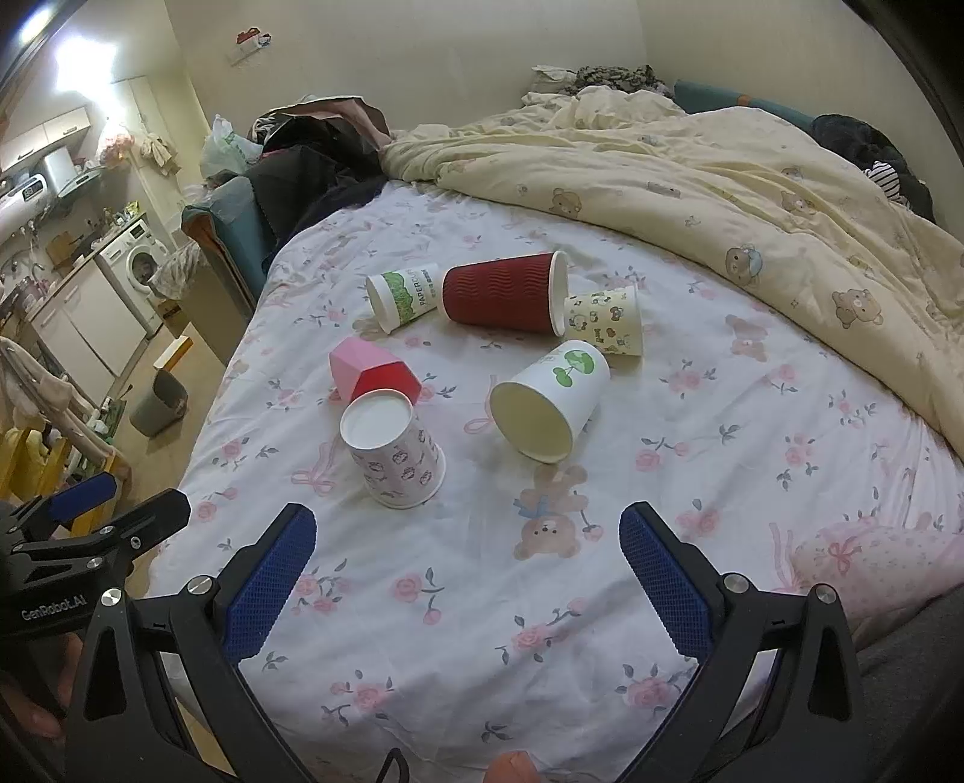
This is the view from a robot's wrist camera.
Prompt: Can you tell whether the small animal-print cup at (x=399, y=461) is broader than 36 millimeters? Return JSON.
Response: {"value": true}

